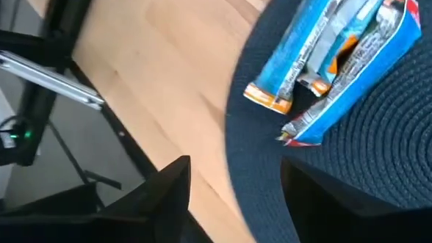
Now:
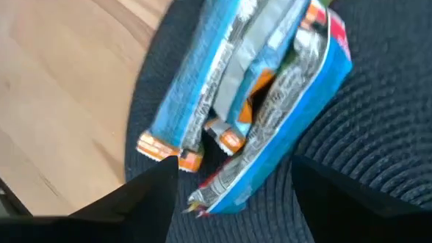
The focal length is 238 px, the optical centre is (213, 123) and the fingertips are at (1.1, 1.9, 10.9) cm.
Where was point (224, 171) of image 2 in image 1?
[312, 109]
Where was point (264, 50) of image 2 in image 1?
[353, 21]
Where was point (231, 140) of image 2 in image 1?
[320, 86]
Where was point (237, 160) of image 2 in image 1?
[322, 101]
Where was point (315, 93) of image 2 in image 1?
[389, 51]
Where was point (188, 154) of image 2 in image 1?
[281, 100]
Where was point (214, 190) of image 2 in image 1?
[304, 120]
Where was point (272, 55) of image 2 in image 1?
[358, 24]
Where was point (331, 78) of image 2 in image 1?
[403, 41]
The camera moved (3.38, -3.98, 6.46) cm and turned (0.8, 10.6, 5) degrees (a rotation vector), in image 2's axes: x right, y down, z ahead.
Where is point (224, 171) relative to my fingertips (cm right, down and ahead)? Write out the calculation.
In image 1: (312, 109)
Lens distortion: small
Corrected for the turn = (312, 109) rotated by (-0.8, -10.6, -5) degrees = (262, 107)
Disparity in y = 107 - 171 = -64 px
Pixels from centre = 107 - 123 = -16 px
Depth = (focal length * move down - pixels from centre * move ahead) / disparity = (238 * (-3.98) - (-16) * 6.46) / (-64) = (-947.24 - (-103.36)) / (-64) = -843.88 / (-64) = 13.2 cm
Right of the camera = (x - centre x) * depth / focal length = (224 - 213) * 13.2 / 238 = 0.6 cm
Down from the camera = (y - centre y) * depth / focal length = (171 - 123) * 13.2 / 238 = 2.7 cm
From the fingertips = (right, down, depth) - fingertips = (0.6, 2.7, 13.2) - (1.1, 1.9, 10.9) = (-0.5, 0.8, 2.3) cm
Is that point where the fingertips would close? no
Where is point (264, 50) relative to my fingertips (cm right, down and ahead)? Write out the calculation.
In image 1: (353, 21)
Lens distortion: small
Corrected for the turn = (353, 21) rotated by (-0.8, -10.6, -5) degrees = (290, 24)
Disparity in x = 290 - 264 = 26 px
Pixels from centre = 290 - 213 = 77 px
Depth = (focal length * move right - pixels from centre * move ahead) / disparity = (238 * 3.38 - 77 * 6.46) / 26 = (804.44 - 497.42) / 26 = 307.02 / 26 = 11.8 cm
Right of the camera = (x - centre x) * depth / focal length = (264 - 213) * 11.8 / 238 = 2.5 cm
Down from the camera = (y - centre y) * depth / focal length = (50 - 123) * 11.8 / 238 = -3.6 cm
From the fingertips = (right, down, depth) - fingertips = (2.5, -3.6, 11.8) - (1.1, 1.9, 10.9) = (1.4, -5.5, 0.9) cm
Is that point where the fingertips would close? no
